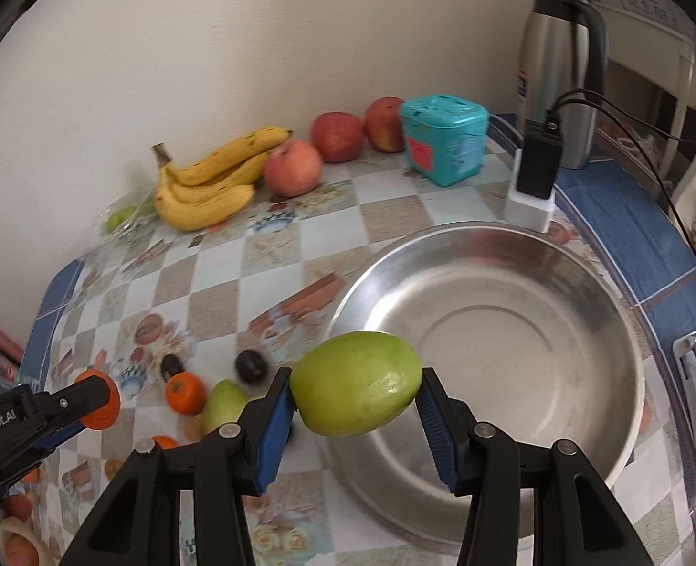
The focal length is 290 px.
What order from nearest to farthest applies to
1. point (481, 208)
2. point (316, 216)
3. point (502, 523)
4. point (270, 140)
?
point (502, 523)
point (481, 208)
point (316, 216)
point (270, 140)

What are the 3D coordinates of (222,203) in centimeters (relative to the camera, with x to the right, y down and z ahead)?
(-15.8, -10.2, 33.6)

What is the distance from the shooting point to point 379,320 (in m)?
0.218

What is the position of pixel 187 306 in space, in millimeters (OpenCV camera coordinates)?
(-172, 23, 280)

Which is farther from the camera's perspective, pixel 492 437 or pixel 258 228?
pixel 258 228

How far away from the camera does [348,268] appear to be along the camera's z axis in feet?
0.858

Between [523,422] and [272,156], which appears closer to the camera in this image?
[523,422]

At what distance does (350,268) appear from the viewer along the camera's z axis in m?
0.261

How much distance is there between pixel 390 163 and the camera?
1.165ft

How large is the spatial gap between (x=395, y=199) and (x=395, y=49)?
10.36 inches

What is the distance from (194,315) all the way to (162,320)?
0.171 ft

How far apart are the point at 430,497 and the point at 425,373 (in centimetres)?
10.2

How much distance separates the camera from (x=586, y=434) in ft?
0.425

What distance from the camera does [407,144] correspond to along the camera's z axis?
309mm

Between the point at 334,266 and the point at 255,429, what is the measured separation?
0.652ft

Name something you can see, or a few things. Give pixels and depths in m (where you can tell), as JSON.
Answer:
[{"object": "teal box", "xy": [443, 139], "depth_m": 0.256}, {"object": "black charger", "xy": [539, 172], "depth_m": 0.208}, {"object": "steel bowl", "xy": [570, 277], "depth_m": 0.184}, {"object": "steel thermos", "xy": [560, 67]}, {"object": "green fruit", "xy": [356, 389], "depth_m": 0.091}]

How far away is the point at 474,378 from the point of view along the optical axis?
7.16 inches

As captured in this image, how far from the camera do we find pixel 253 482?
2.31 inches
